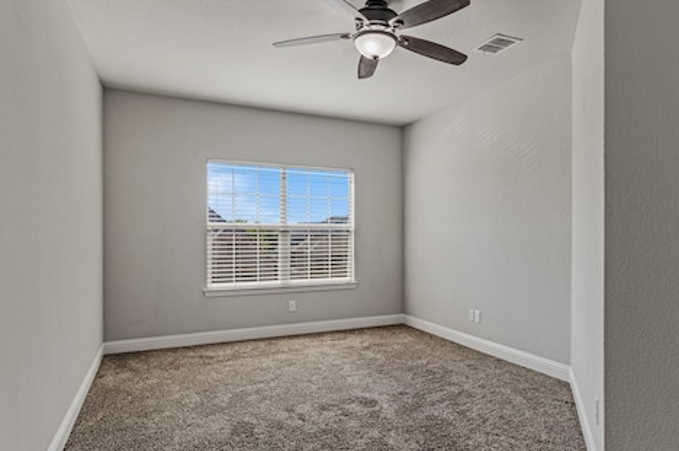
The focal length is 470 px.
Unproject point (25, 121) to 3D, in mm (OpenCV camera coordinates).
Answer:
(-1332, -442, 2131)

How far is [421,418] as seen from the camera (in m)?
2.94

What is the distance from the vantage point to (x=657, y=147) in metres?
1.72

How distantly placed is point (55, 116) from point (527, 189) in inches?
137

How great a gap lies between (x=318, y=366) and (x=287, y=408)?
1002 millimetres

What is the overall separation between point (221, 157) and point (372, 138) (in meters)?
1.89

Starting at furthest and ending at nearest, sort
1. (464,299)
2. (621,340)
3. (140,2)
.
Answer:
(464,299) > (140,2) > (621,340)

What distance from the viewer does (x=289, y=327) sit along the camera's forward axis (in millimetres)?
5491

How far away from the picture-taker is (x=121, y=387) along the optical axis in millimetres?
3696

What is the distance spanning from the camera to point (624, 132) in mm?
1837

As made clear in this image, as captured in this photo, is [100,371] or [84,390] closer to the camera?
[84,390]

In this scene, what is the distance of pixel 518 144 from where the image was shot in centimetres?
416

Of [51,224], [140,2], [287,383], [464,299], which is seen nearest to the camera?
[51,224]

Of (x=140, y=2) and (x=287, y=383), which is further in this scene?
(x=287, y=383)

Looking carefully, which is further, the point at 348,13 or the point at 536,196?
the point at 536,196

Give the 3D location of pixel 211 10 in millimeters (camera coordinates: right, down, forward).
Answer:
(-808, -1365, 3120)

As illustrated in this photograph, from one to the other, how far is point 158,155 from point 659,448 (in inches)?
189

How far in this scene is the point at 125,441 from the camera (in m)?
2.74

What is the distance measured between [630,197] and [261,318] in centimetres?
429

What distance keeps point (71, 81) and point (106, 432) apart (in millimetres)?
2225

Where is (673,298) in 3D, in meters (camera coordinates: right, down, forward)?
(1.23, 0.27, 1.64)

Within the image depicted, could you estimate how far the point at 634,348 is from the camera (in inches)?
68.9

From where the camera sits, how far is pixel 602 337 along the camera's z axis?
6.29 feet
